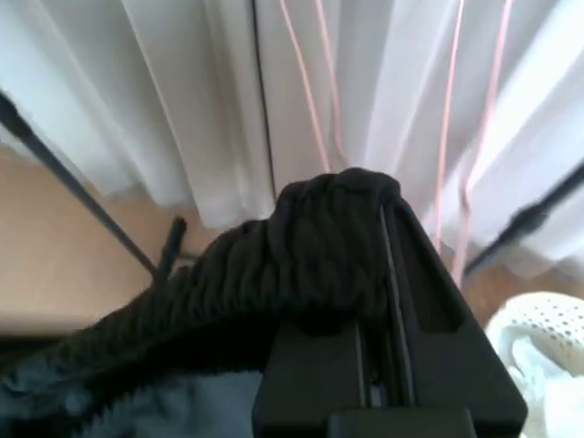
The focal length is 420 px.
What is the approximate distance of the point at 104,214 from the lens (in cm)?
93.9

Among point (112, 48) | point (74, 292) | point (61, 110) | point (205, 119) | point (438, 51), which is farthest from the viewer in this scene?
point (74, 292)

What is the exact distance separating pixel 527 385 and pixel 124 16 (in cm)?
128.8

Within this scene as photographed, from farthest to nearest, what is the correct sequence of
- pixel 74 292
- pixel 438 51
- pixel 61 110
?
1. pixel 74 292
2. pixel 61 110
3. pixel 438 51

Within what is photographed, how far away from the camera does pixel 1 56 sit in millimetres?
922

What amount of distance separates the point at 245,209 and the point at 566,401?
1007 mm

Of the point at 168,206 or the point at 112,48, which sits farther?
the point at 168,206

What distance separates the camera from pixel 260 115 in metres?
0.818

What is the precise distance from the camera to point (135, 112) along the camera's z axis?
966mm

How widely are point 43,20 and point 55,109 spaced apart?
0.370 m

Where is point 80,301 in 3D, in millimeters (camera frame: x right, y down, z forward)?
(-634, 249, 1336)

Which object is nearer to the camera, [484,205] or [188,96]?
[188,96]

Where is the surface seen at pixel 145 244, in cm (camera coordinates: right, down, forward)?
(-46.7, 8.1, 141.2)

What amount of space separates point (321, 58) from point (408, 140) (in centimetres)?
29.4

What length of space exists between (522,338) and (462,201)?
54.7 centimetres

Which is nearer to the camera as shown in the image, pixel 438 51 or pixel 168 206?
pixel 438 51

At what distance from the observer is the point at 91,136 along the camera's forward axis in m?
1.188

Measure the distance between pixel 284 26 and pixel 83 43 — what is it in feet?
1.283

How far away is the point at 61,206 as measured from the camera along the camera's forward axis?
148.0cm

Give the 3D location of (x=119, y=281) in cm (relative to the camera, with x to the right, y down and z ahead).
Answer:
(-52.9, 19.5, 136.0)

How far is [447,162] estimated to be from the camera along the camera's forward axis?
33.69 inches

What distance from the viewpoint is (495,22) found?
0.566 m

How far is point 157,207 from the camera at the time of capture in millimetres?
1465
